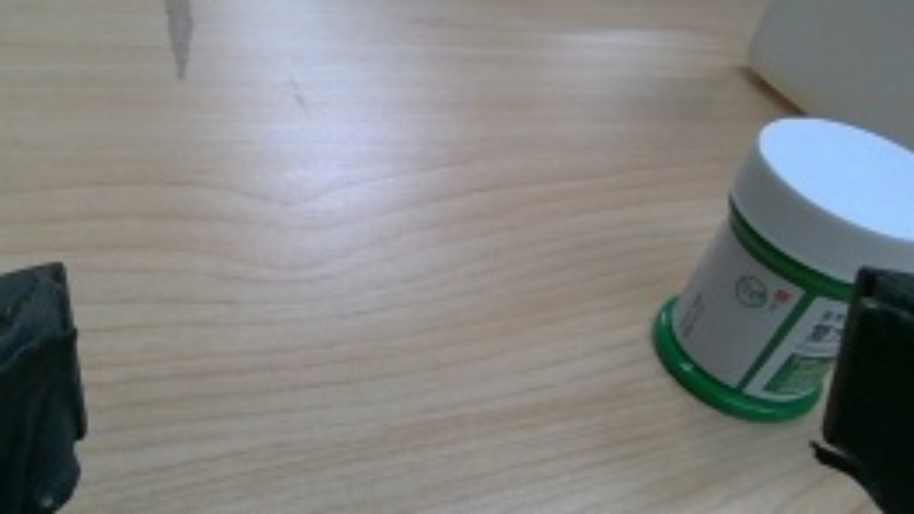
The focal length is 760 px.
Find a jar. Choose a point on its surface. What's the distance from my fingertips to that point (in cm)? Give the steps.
Where the fingertips would meet: at (439, 330), depth ~ 11.4 cm
Jar: at (814, 270), depth ~ 14.3 cm
Ahead = object depth - fingertip depth = 14.3 - 11.4 = 2.9 cm
Right of the fingertips ~ 7.3 cm
Down from the fingertips ~ -0.9 cm
Total distance = sqrt(ahead**2 + right**2 + down**2) = sqrt(2.9**2 + 7.3**2 + (-0.9)**2) = 7.9 cm
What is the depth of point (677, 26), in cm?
33.9
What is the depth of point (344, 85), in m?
0.25
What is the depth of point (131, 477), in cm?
13.3
